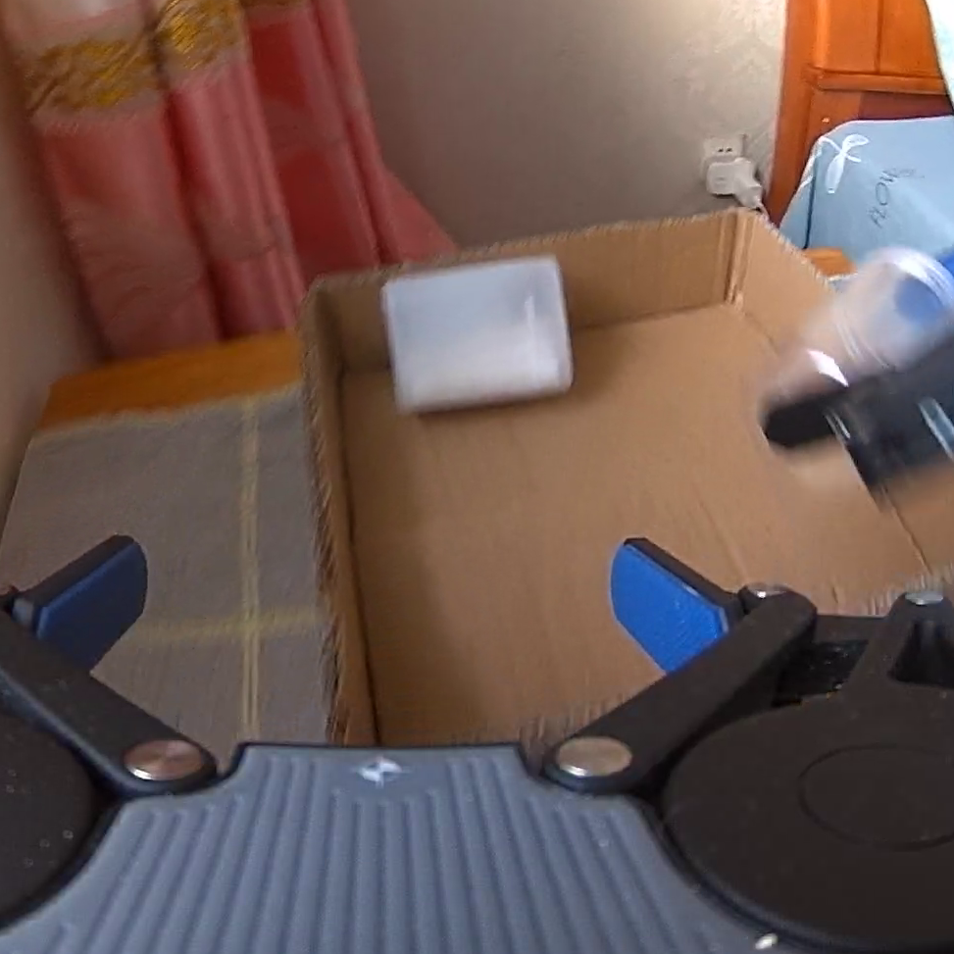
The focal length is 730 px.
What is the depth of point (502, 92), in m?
1.029
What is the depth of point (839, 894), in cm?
3.3
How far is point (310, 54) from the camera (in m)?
0.614
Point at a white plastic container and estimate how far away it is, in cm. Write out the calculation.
Pixel: (477, 334)
Opposite edges: (389, 346), (566, 322)
Size in the image = sqrt((566 - 389)^2 + (346 - 322)^2) = 179 px
Real size: about 8.4 cm
Depth = focal length * real size / size in the image = 730 * 8.4 / 179 = 34.3 cm
